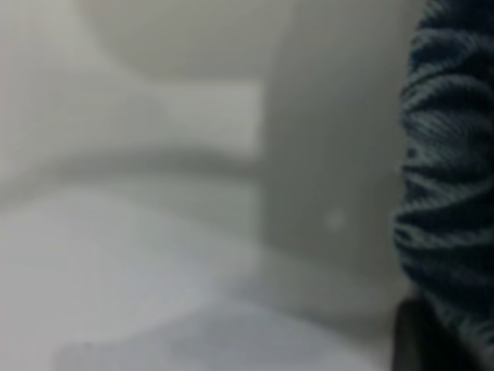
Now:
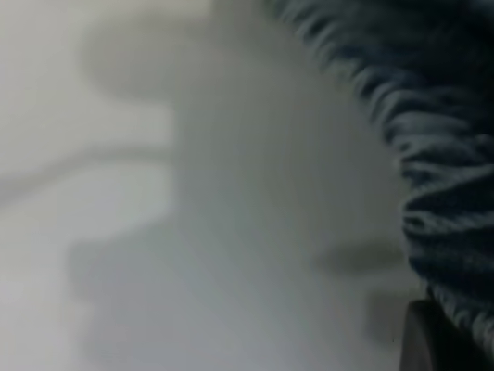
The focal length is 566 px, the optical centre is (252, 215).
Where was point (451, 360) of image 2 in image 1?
on the gripper
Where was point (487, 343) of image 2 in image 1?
on the gripper
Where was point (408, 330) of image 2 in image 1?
on the gripper
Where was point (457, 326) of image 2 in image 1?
on the gripper
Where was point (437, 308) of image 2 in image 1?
on the gripper
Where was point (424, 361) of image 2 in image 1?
on the gripper
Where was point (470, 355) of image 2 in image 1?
on the gripper
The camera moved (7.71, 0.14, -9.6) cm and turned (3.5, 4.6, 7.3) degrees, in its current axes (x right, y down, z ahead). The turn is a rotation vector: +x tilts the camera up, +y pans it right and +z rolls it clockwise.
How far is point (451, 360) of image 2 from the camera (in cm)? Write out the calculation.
Match in image 1: it moves with the camera, so can't triangulate
Estimated depth ≈ 10.1 cm
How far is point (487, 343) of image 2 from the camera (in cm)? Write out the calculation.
Match in image 1: it moves with the camera, so can't triangulate
Estimated depth ≈ 10.9 cm
